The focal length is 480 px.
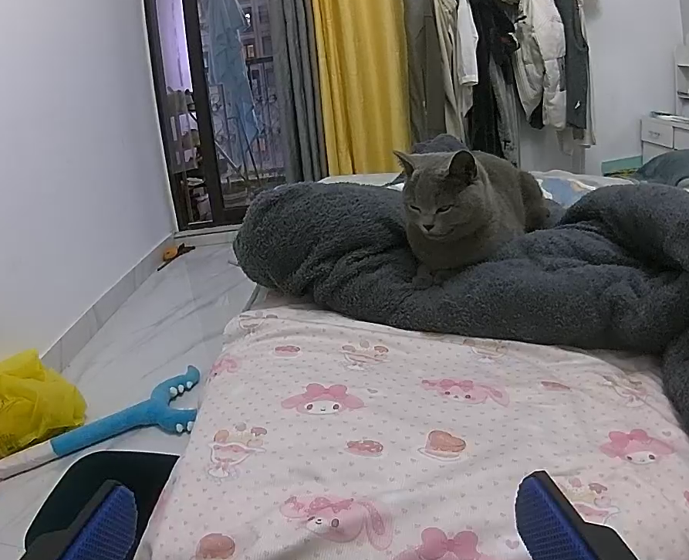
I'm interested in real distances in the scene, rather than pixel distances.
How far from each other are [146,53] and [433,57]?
1523mm

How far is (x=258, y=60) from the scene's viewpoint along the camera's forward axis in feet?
8.187

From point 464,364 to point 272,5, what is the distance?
204.3 cm

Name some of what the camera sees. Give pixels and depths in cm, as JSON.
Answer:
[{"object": "bin", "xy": [62, 493], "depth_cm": 53.3}]

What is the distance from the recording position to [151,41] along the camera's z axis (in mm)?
2261

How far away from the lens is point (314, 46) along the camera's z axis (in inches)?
78.40

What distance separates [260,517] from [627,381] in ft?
1.223

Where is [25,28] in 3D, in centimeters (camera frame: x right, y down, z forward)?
(-106.4, -91.7, 119.2)

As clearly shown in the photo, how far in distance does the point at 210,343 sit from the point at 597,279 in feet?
4.141

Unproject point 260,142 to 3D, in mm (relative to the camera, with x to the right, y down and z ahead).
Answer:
(-485, -820, 2698)

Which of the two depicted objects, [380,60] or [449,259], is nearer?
[449,259]

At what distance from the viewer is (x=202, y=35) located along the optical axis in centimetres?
230.7

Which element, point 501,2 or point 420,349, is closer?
point 420,349

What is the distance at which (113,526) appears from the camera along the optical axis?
8.6 centimetres

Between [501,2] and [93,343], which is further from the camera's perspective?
[501,2]

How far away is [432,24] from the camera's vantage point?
1800 millimetres

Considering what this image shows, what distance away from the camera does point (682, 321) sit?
0.399 meters

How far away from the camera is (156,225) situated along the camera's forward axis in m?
2.342
